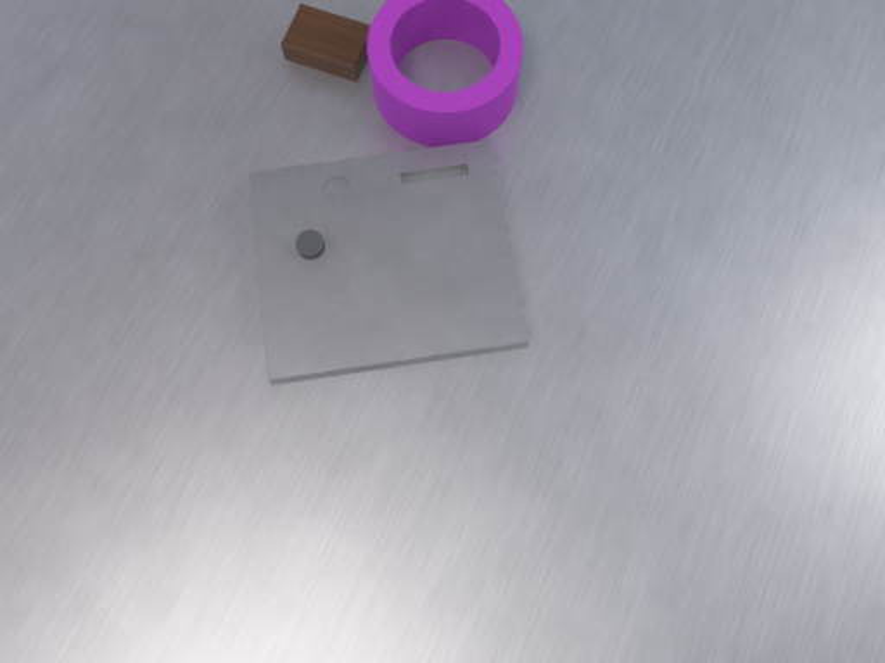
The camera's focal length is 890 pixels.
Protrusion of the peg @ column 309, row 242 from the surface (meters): 0.008
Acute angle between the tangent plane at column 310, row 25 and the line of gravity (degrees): 90
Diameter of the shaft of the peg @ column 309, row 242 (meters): 0.019
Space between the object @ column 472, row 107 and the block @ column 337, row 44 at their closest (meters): 0.007
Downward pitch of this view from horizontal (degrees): 73
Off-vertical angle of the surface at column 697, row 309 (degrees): 90
